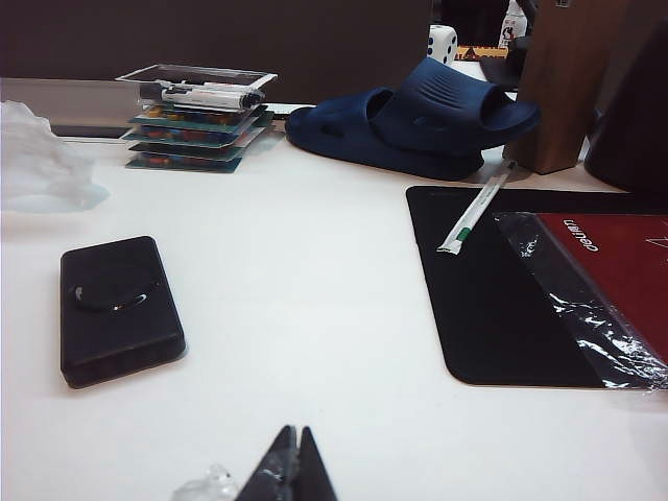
the red packet seen at x=611, y=252 lateral side vs the fingertips = right
the power bank seen at x=118, y=307 horizontal side vs hand = left
remaining end effector advance to the red packet seen at x=611, y=252 = 0.298m
